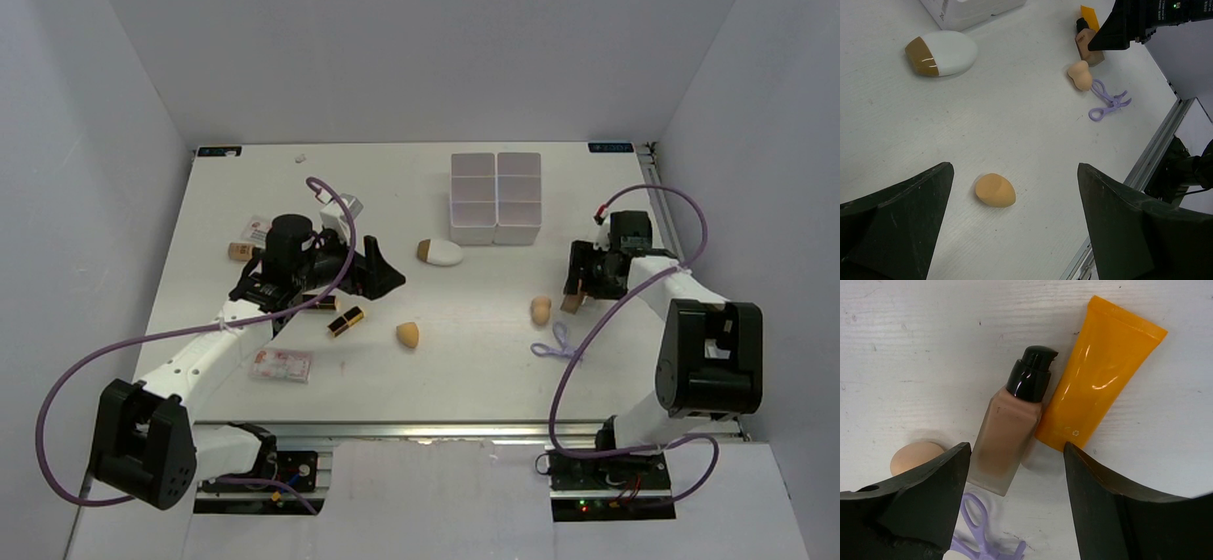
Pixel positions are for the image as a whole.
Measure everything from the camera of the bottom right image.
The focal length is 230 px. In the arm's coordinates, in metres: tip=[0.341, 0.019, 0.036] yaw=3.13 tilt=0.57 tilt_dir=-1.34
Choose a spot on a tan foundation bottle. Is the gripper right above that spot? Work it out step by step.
Tan foundation bottle: at (1009, 449)
Where the gripper would land: (1017, 448)
Error right in the picture ≈ -0.003 m
Error up in the picture ≈ 0.004 m
Picture right, in the arm's axes = (cos(yaw), sin(yaw)) = (cos(3.13), sin(3.13)) = (-1.000, 0.012)
Picture up, in the arm's axes = (-sin(yaw), cos(yaw)) = (-0.012, -1.000)
Move = error right * picture right + error up * picture up = -0.003 * (-1.000, 0.012) + 0.004 * (-0.012, -1.000) = (0.003, -0.004) m
New position = tip + move = (0.341, 0.019) + (0.003, -0.004) = (0.344, 0.015) m
Distance to move = sqrt(0.003^2 + (-0.004)^2) = 0.005 m
Lined up (within 0.02 m)? 0.005 < 0.02, so yes
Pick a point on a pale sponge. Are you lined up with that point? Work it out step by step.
Pale sponge: at (913, 458)
Where the gripper would land: (1017, 448)
Error right in the picture ≈ -0.074 m
Error up in the picture ≈ -0.012 m
Picture right, in the arm's axes = (cos(yaw), sin(yaw)) = (cos(3.13), sin(3.13)) = (-1.000, 0.012)
Picture up, in the arm's axes = (-sin(yaw), cos(yaw)) = (-0.012, -1.000)
Move = error right * picture right + error up * picture up = -0.074 * (-1.000, 0.012) + (-0.012) * (-0.012, -1.000) = (0.074, 0.011) m
New position = tip + move = (0.341, 0.019) + (0.074, 0.011) = (0.415, 0.030) m
Distance to move = sqrt(0.074^2 + 0.011^2) = 0.075 m
Lined up (within 0.02 m)? 0.075 >= 0.02, so no
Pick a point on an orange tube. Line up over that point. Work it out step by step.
Orange tube: at (1102, 379)
Where the gripper would land: (1017, 448)
Error right in the picture ≈ 0.049 m
Error up in the picture ≈ 0.047 m
Picture right, in the arm's axes = (cos(yaw), sin(yaw)) = (cos(3.13), sin(3.13)) = (-1.000, 0.012)
Picture up, in the arm's axes = (-sin(yaw), cos(yaw)) = (-0.012, -1.000)
Move = error right * picture right + error up * picture up = 0.049 * (-1.000, 0.012) + 0.047 * (-0.012, -1.000) = (-0.050, -0.046) m
New position = tip + move = (0.341, 0.019) + (-0.050, -0.046) = (0.291, -0.027) m
Distance to move = sqrt((-0.050)^2 + (-0.046)^2) = 0.068 m
Lined up already (within 0.02 m)? 0.068 >= 0.02, so no
